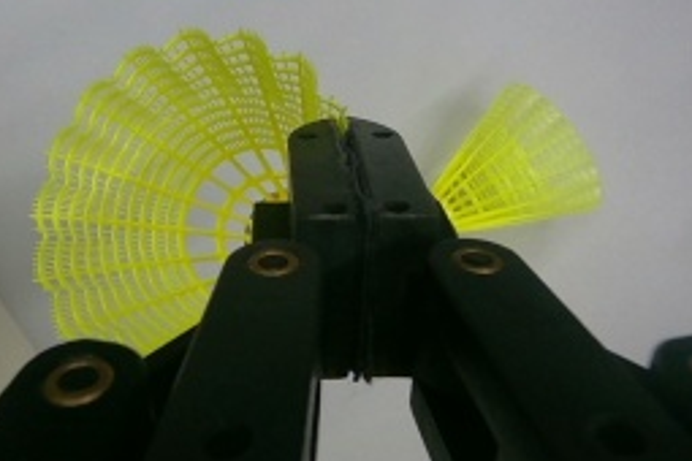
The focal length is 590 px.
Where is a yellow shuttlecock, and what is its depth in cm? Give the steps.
Location: (519, 174)
Edges: (469, 229), (570, 127)
Apparent size = sqrt((570 - 469)^2 + (229 - 127)^2) = 144 px
Actual size ≈ 5.7 cm
Distance from the camera = focal length * actual size / apparent size = 590 * 5.7 / 144 = 23.4 cm
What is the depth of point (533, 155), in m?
0.23
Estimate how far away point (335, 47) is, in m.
0.28
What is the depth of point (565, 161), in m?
0.23
